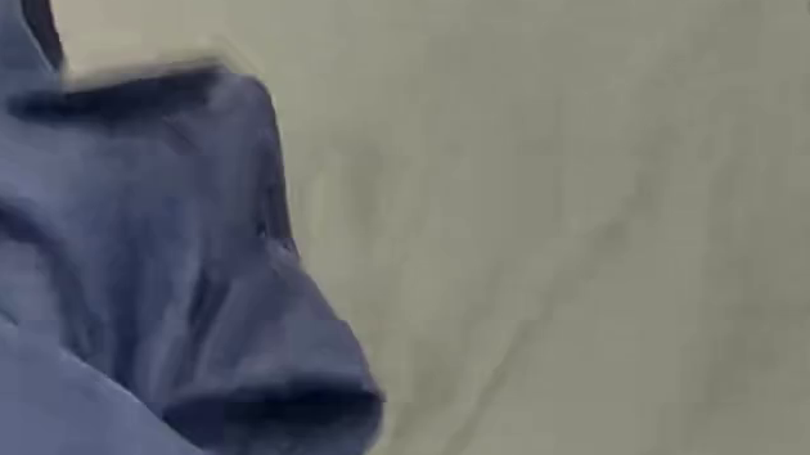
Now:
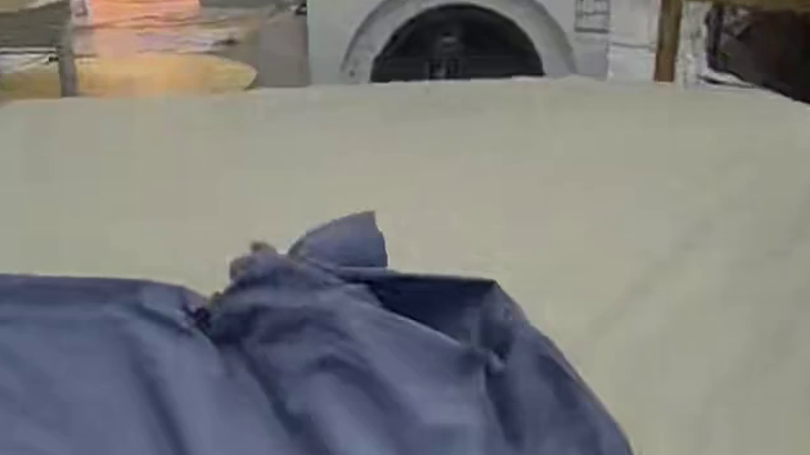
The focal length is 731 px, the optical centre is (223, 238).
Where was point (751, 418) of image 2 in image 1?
[736, 121]
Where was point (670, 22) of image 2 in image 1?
out of view
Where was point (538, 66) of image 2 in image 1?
out of view
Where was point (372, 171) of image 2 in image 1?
out of view
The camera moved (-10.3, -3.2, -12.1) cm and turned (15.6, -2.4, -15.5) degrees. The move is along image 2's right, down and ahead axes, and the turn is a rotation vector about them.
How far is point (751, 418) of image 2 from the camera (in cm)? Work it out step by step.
In image 1: (736, 121)
Lens distortion: too large to triangulate
Depth ≈ 31.7 cm
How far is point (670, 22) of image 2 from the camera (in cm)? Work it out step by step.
In image 1: out of view, so can't triangulate
Depth ≈ 119.8 cm
